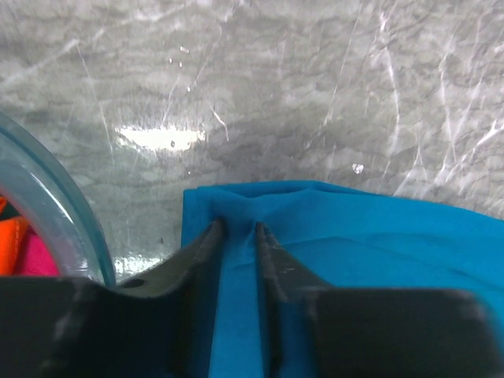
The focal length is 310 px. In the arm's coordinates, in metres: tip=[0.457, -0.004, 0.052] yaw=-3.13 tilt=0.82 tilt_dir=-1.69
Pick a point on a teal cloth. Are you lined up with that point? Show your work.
Teal cloth: pixel (361, 239)
Where the gripper would land if it went straight down: (234, 219)
Error right in the picture ~ 0.078 m
Error up in the picture ~ -0.015 m
Picture right, in the arm's axes = (cos(yaw), sin(yaw)) = (cos(-3.13), sin(-3.13)) = (-1.000, -0.012)
Picture up, in the arm's axes = (-sin(yaw), cos(yaw)) = (0.012, -1.000)
Move = error right * picture right + error up * picture up = 0.078 * (-1.000, -0.012) + (-0.015) * (0.012, -1.000) = (-0.078, 0.014) m
Goal = tip + move = (0.457, -0.004) + (-0.078, 0.014) = (0.379, 0.010) m
Length of the move = sqrt((-0.078)**2 + 0.014**2) = 0.079 m
Lined up (within 0.02 m)? 0.079 >= 0.02, so no
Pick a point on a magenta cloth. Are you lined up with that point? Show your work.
Magenta cloth: pixel (35, 261)
Where the gripper would land if it went straight down: (234, 219)
Error right in the picture ~ -0.099 m
Error up in the picture ~ -0.018 m
Picture right, in the arm's axes = (cos(yaw), sin(yaw)) = (cos(-3.13), sin(-3.13)) = (-1.000, -0.012)
Picture up, in the arm's axes = (-sin(yaw), cos(yaw)) = (0.012, -1.000)
Move = error right * picture right + error up * picture up = -0.099 * (-1.000, -0.012) + (-0.018) * (0.012, -1.000) = (0.099, 0.019) m
Goal = tip + move = (0.457, -0.004) + (0.099, 0.019) = (0.556, 0.015) m
Length of the move = sqrt(0.099**2 + 0.019**2) = 0.101 m
Lined up (within 0.02 m)? 0.101 >= 0.02, so no
